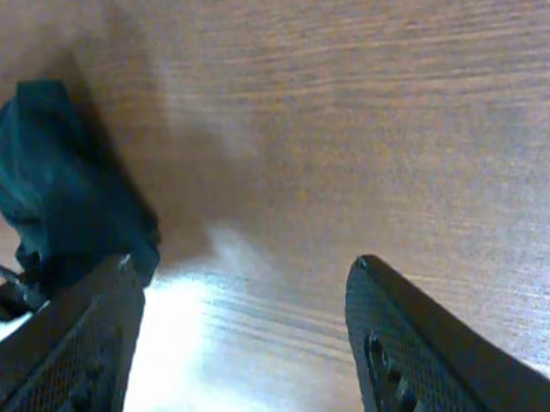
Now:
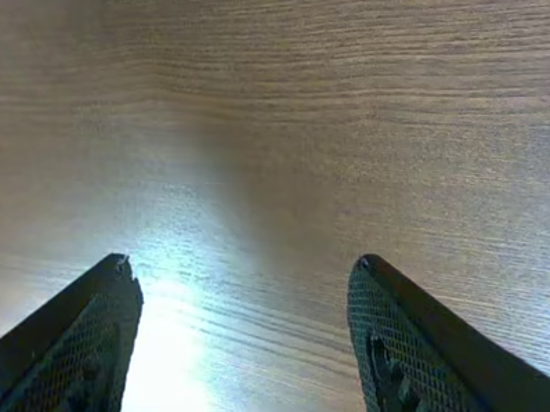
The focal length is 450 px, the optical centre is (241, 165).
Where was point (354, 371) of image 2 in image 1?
[337, 354]
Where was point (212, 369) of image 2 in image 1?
[204, 358]
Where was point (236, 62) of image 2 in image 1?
[207, 59]
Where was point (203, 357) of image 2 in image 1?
[198, 346]
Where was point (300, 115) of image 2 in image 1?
[269, 107]
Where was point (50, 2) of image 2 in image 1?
[32, 10]
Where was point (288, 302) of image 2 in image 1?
[271, 289]
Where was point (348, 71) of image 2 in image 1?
[311, 61]
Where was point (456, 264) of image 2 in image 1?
[426, 245]
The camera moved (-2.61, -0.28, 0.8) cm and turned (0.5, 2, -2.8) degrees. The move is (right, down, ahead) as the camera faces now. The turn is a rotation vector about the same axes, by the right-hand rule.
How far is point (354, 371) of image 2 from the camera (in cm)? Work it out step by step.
Match in image 1: (337, 354)
Lens distortion: small
Without the rotation = (337, 354) rotated by (-0.5, -2, 2.8) degrees = (312, 361)
Shift in x = 312 − 354 = -42 px
Pixels from centre = 312 − 241 = 71 px
Depth = (focal length × move right − pixels from centre × move ahead) / shift = (450 × (-2.61) − 71 × 0.8) / (-42) = (-1174.5 − 56.8) / (-42) = -1231.3 / (-42) = 29.3 cm
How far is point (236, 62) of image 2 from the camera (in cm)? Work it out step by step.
Match in image 1: (207, 59)
Lens distortion: small
Without the rotation = (207, 59) rotated by (-0.5, -2, 2.8) degrees = (196, 61)
Shift in x = 196 − 236 = -40 px
Pixels from centre = 196 − 241 = -45 px
Depth = (focal length × move right − pixels from centre × move ahead) / shift = (450 × (-2.61) − (-45) × 0.8) / (-40) = (-1174.5 − (-36)) / (-40) = -1138.5 / (-40) = 28.5 cm
